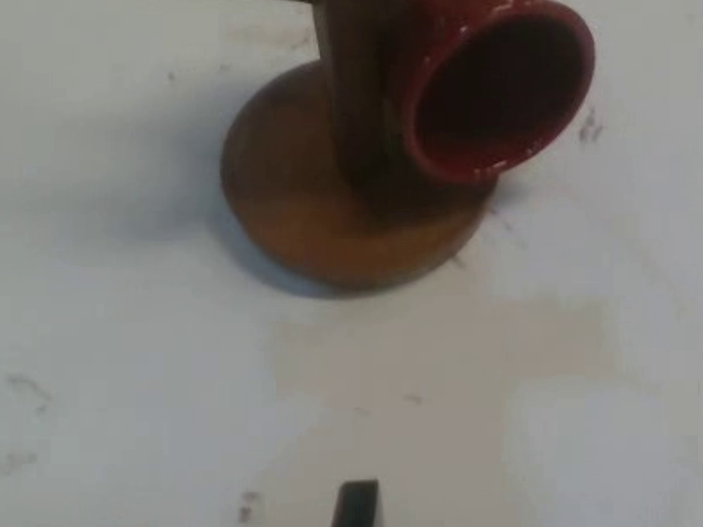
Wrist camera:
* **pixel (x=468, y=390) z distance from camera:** 50.1 centimetres
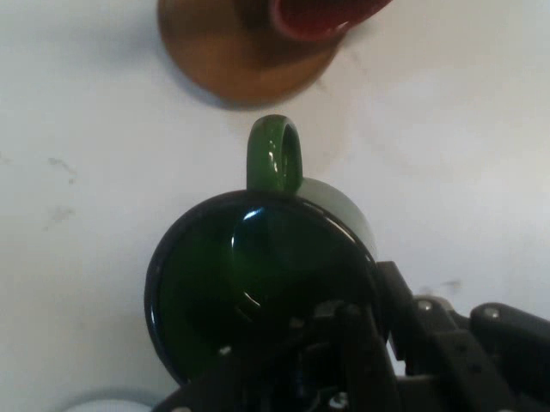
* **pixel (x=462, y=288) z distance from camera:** 37.1 centimetres
